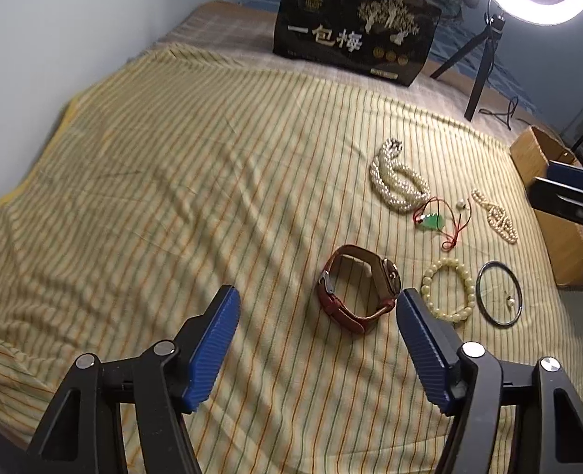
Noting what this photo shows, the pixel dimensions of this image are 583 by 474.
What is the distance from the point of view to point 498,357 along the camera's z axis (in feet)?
0.640

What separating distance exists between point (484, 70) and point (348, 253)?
42.0 cm

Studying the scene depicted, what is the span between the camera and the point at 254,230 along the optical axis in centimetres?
22.1

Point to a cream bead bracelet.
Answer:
[449, 290]

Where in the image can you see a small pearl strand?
(497, 215)

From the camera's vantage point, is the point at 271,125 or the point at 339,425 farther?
the point at 271,125

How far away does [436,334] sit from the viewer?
0.078m

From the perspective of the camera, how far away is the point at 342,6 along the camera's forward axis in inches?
12.03

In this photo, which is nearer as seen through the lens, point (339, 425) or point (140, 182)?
point (339, 425)

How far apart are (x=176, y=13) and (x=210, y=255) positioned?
0.462 m

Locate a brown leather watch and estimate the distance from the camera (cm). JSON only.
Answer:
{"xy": [359, 290], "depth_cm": 21.6}

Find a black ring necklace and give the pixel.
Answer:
[499,293]

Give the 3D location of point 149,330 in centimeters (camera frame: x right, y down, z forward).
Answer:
(-9.6, 6.4, 17.1)

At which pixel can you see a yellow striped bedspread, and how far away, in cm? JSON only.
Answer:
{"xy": [174, 184], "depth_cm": 22.7}

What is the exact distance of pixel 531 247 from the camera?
266 millimetres

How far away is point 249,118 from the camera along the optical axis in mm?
279

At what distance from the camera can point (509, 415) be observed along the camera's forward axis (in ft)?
0.546

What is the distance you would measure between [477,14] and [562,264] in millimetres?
1674

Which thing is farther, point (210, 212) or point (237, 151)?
point (237, 151)

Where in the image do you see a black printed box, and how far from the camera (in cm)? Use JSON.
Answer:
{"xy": [357, 34], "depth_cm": 33.7}

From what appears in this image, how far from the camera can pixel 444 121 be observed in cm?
35.2

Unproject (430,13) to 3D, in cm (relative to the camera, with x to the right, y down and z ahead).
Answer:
(19.7, -32.5, 29.1)

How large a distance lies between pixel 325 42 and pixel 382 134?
17.4cm
